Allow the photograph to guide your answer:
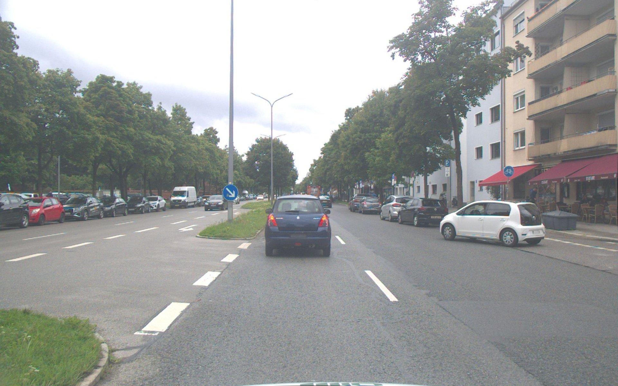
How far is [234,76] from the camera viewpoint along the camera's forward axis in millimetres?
19631

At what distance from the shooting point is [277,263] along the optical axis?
39.0 feet

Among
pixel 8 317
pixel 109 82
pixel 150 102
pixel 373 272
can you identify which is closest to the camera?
pixel 8 317

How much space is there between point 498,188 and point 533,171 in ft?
15.0

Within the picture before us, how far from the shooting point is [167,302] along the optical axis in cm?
730

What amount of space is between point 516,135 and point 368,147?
16193mm

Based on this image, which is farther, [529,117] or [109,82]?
[109,82]

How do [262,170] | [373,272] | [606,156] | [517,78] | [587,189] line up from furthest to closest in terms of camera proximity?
[262,170] → [517,78] → [587,189] → [606,156] → [373,272]

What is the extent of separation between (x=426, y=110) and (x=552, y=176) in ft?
28.7

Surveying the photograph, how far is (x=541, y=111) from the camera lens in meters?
34.1

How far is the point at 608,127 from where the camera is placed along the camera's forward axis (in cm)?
3014

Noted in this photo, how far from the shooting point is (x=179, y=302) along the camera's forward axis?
289 inches

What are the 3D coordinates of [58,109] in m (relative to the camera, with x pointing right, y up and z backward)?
(-15.95, 4.79, -32.41)

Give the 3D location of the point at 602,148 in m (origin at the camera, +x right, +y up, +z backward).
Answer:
(15.23, 2.08, -27.45)

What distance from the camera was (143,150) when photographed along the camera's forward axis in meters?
53.1

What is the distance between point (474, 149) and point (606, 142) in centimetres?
2068

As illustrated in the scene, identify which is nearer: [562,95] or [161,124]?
[562,95]

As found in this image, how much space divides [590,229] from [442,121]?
9.61 m

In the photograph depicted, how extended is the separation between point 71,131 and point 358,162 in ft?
92.5

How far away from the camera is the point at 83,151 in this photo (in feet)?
113

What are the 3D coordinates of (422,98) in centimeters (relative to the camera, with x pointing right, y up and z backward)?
(556, 449, -2669)

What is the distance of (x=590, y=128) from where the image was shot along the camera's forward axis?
31477 mm
